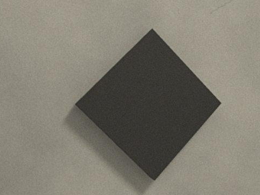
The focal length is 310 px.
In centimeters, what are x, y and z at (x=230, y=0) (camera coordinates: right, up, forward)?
(4.9, 4.8, 14.8)

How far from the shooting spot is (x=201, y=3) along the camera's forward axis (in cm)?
14.4

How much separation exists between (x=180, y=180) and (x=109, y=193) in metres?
0.032

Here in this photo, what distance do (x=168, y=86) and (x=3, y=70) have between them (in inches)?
2.64

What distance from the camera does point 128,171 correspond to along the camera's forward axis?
0.131 meters

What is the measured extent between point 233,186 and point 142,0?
9.6cm

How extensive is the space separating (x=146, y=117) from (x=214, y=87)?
0.038 metres

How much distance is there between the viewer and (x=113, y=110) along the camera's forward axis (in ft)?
0.414

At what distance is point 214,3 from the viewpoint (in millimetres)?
146

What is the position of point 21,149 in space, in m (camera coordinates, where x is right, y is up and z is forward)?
(-0.043, -0.021, 0.122)

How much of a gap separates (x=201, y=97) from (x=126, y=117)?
0.035 metres

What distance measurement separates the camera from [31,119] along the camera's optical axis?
123 mm

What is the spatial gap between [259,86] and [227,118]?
0.94 inches

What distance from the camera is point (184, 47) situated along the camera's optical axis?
0.141 metres

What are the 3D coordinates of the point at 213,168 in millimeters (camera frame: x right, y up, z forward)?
(39, -33, 141)

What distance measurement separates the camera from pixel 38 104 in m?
0.124

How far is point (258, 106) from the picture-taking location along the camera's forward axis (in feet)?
0.486

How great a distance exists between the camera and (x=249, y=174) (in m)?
0.145
